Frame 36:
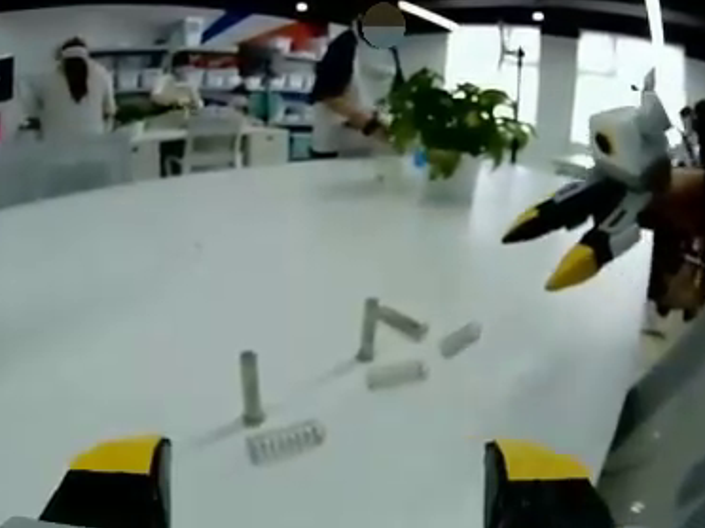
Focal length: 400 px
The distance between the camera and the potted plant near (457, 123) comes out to 34.9 inches.
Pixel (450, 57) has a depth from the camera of 190.0 inches.
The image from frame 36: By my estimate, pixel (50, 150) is 36.1 inches from the camera.
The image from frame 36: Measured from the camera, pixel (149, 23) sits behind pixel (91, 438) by 140.4 inches.
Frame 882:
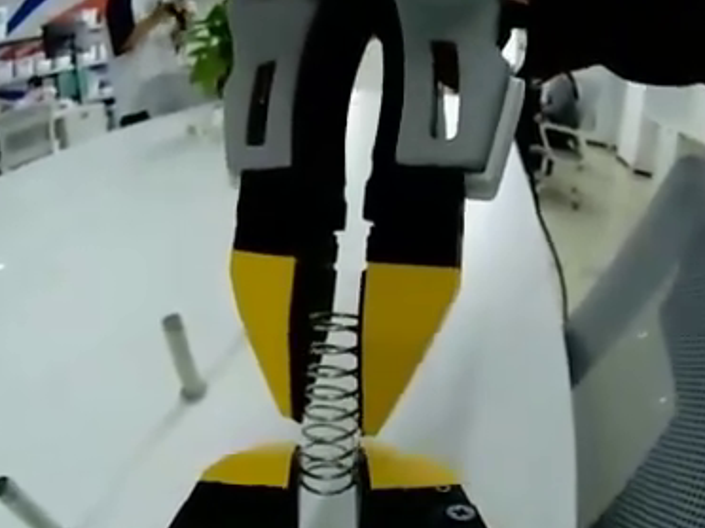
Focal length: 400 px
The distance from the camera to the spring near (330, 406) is 4.2 inches.
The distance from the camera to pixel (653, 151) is 129.4 inches.
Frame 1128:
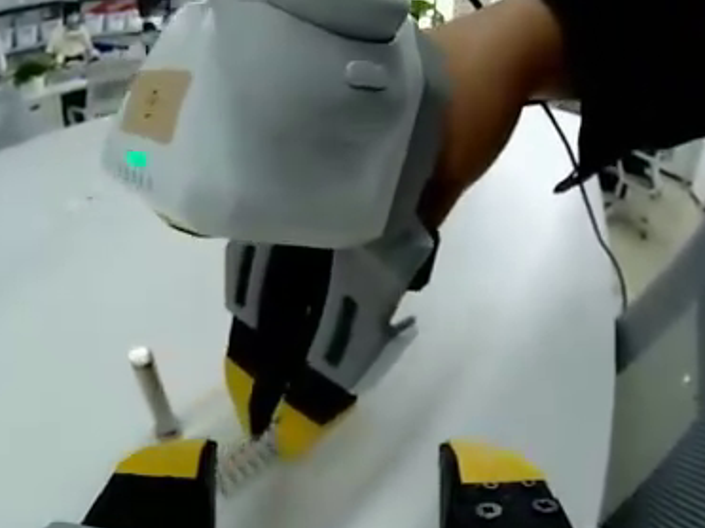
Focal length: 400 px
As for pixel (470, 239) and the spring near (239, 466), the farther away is pixel (470, 239).
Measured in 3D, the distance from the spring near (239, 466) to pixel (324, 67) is 7.2 inches.
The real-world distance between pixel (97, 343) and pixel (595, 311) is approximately 15.8 inches.
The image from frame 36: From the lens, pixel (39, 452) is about 7.7 inches away.
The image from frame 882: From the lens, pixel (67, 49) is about 107.2 inches away.
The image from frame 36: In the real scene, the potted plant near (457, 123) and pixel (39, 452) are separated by 37.6 inches, point to point.
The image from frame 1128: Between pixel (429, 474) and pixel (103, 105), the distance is 117.1 inches.
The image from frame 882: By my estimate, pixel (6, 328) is 10.0 inches from the camera.
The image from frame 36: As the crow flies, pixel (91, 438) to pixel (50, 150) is 43.2 inches.
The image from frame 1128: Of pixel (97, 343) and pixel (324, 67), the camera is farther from pixel (97, 343).
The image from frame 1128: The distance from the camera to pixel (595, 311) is 12.2 inches.
